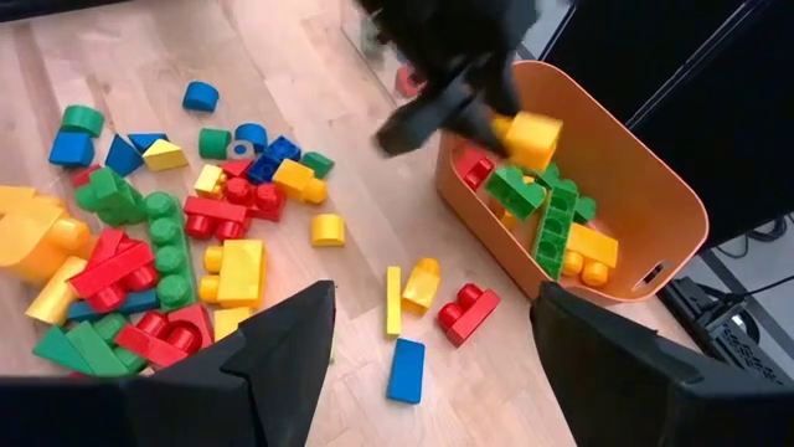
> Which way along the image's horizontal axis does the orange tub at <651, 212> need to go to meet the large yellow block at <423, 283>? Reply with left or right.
left
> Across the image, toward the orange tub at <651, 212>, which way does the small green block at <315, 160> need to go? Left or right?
right
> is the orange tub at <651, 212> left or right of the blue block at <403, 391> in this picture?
right
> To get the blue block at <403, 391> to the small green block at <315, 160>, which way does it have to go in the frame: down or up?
up
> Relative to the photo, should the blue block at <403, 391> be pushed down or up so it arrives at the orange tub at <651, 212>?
up
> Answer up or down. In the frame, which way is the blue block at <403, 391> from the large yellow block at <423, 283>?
down
